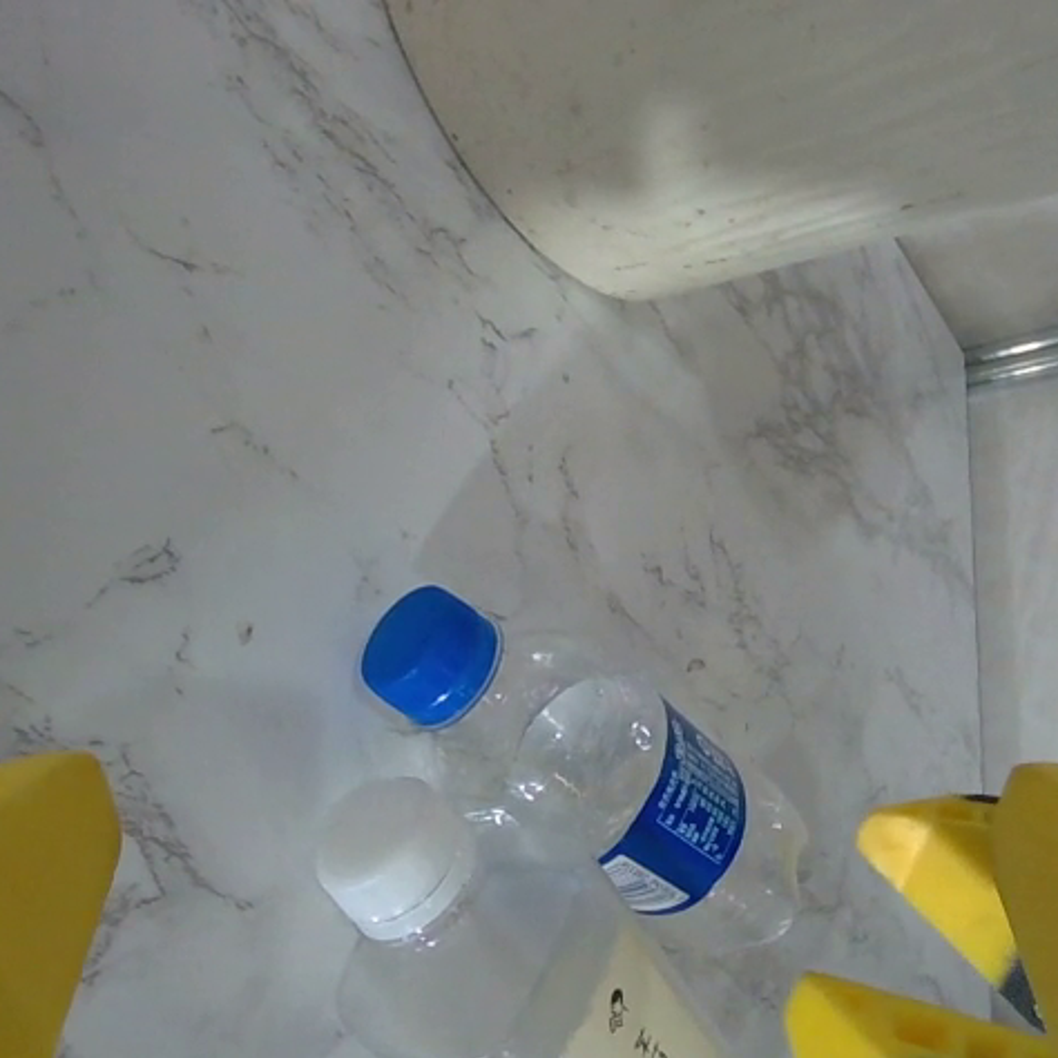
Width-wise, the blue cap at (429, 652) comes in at 3.0 cm.
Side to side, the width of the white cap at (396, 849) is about 3.3 cm.
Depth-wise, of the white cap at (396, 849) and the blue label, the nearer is the white cap.
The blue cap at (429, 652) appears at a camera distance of 19.5 cm.
